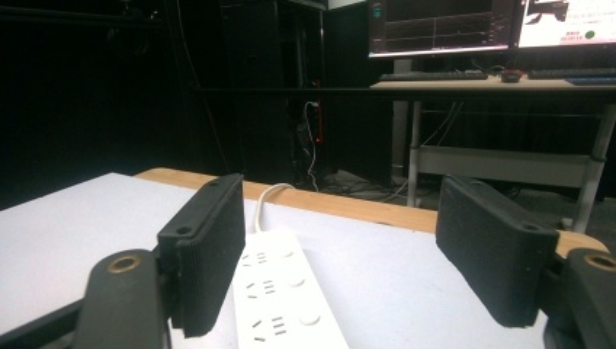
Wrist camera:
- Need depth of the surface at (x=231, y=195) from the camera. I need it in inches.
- 3.5 inches
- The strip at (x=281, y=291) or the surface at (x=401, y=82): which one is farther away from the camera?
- the surface at (x=401, y=82)
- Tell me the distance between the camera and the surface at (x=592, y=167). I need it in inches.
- 53.0 inches
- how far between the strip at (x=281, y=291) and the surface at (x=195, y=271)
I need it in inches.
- 7.8 inches
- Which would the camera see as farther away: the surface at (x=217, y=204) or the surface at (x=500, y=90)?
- the surface at (x=500, y=90)
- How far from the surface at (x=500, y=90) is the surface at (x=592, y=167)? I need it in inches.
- 30.1 inches
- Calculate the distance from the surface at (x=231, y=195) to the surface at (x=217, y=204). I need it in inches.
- 0.3 inches
